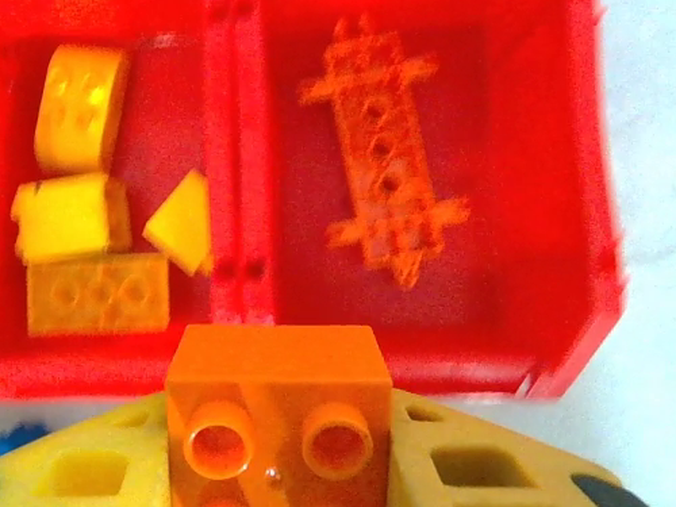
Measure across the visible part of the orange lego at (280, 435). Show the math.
True span ≈ 3.0 cm
Edge pixels: (169, 435), (388, 435)
Span in pixels = 388 − 169 = 219 px
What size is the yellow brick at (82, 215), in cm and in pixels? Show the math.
True span ≈ 4.7 cm
Edge pixels: (19, 225), (128, 209)
Span in pixels = √((128 − 19)² + (225 − 209)²) = 110 px
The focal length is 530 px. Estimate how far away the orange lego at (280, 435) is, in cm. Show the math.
Distance = focal length × true span ÷ span in pixels = 530 × 3.0 ÷ 219 = 7.3 cm
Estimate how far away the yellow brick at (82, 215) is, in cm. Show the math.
Distance = focal length × true span ÷ span in pixels = 530 × 4.7 ÷ 110 = 22.6 cm
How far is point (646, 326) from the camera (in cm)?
23.7
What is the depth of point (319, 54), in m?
0.249
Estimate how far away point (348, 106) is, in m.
0.232
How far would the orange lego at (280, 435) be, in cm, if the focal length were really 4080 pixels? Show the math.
Distance = focal length × true span ÷ span in pixels = 4080 × 3.0 ÷ 219 = 55.9 cm
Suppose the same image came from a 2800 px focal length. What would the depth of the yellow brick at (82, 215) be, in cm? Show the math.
Distance = focal length × true span ÷ span in pixels = 2800 × 4.7 ÷ 110 = 119.6 cm
